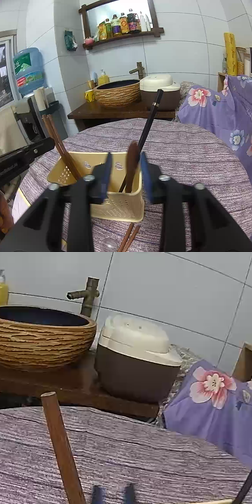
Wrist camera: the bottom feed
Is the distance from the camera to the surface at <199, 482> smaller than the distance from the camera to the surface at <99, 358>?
yes

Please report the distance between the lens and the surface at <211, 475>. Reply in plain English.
18.6 in from the camera.

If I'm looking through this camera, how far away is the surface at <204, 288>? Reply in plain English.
Approximately 43.0 in.

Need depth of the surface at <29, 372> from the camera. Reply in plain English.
The surface at <29, 372> sits about 28.2 in away.

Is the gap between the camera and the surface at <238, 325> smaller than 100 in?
yes

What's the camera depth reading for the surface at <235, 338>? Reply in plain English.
Somewhere near 46.8 in.

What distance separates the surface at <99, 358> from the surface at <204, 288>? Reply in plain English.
Approximately 26.1 in.

